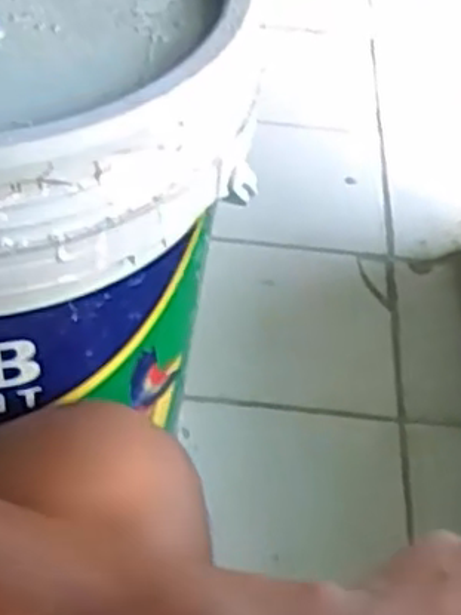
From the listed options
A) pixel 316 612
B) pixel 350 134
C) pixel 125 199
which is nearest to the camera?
pixel 316 612

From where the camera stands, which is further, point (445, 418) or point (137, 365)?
point (445, 418)

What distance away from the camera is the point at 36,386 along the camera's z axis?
45.8 cm

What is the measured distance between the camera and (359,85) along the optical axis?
1.051m

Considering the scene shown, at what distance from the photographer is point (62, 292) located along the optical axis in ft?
1.335

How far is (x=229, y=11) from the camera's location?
0.422 m

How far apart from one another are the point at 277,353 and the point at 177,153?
408mm

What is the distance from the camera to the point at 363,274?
0.876 metres

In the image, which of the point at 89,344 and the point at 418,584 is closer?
the point at 418,584

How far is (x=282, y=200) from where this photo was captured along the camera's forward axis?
932mm

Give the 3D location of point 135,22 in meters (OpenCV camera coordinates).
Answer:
(-0.046, -0.134, 0.444)

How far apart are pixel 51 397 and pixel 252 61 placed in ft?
0.638

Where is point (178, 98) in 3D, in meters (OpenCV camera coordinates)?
(-0.022, -0.086, 0.386)

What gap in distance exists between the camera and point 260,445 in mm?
771

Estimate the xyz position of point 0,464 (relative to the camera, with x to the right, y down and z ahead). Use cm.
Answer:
(-10.9, 7.5, 42.0)

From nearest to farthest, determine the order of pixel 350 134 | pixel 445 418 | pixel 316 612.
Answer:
pixel 316 612 < pixel 445 418 < pixel 350 134

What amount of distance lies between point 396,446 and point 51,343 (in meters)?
0.404

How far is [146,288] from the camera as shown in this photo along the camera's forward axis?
1.507 ft

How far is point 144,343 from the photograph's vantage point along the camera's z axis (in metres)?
0.494

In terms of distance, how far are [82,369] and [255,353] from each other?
1.092 ft

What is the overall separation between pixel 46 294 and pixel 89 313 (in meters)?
0.041

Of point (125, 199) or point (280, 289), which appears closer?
point (125, 199)

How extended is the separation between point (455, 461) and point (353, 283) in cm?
19.7
